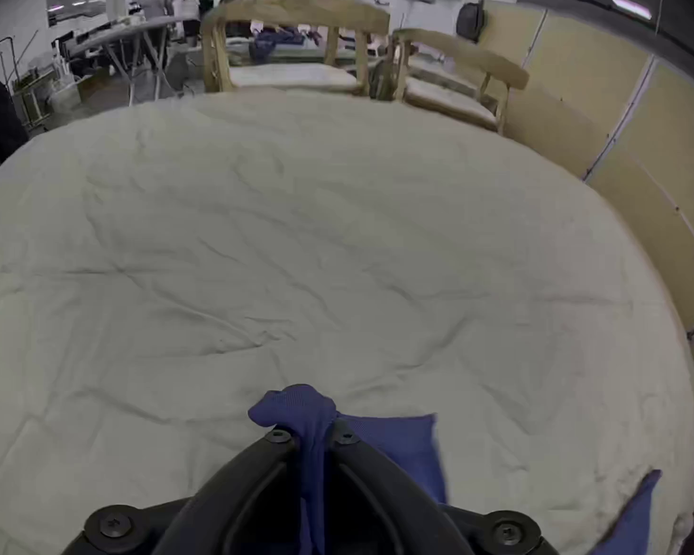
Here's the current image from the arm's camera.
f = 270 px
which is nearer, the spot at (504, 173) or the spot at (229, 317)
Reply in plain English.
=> The spot at (229, 317) is nearer the lens.
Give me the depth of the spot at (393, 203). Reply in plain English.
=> I'd estimate 10.5 inches.
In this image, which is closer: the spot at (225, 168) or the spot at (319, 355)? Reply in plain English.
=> The spot at (319, 355), it seems.
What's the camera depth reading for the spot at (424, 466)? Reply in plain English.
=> Roughly 5.0 inches from the viewpoint.
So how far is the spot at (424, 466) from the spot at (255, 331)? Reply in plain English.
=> Best guess: 5.2 inches.
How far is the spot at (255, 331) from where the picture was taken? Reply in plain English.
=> 6.3 inches, roughly.
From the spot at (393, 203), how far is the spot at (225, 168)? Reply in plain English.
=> Approximately 7.1 inches.
